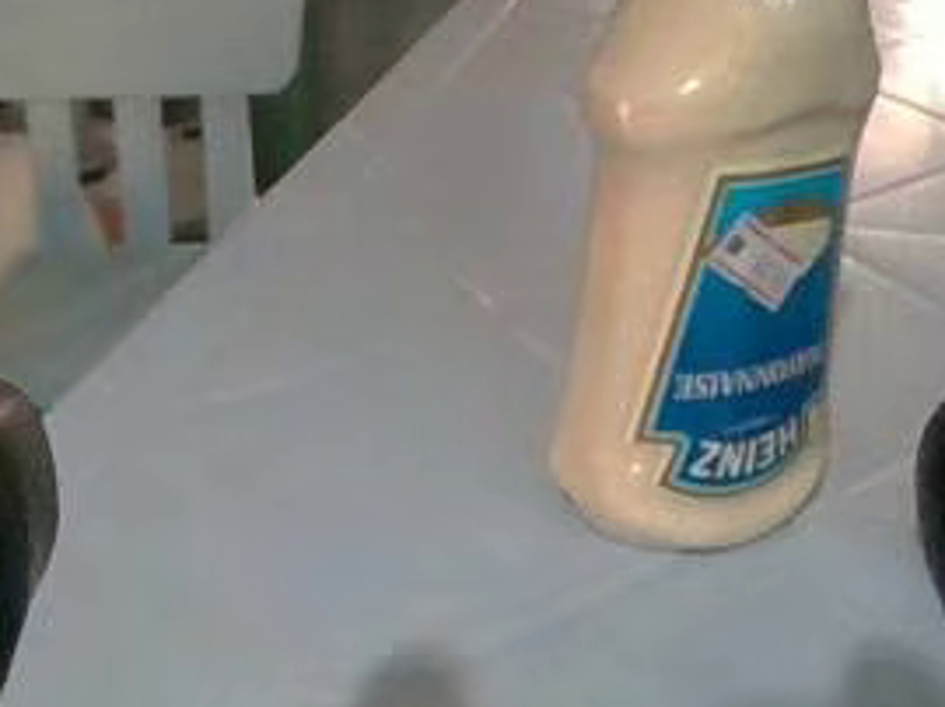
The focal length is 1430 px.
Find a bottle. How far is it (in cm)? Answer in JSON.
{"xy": [729, 85], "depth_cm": 24.3}
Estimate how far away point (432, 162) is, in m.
0.500
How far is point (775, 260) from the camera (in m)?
0.261
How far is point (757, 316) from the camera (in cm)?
26.4
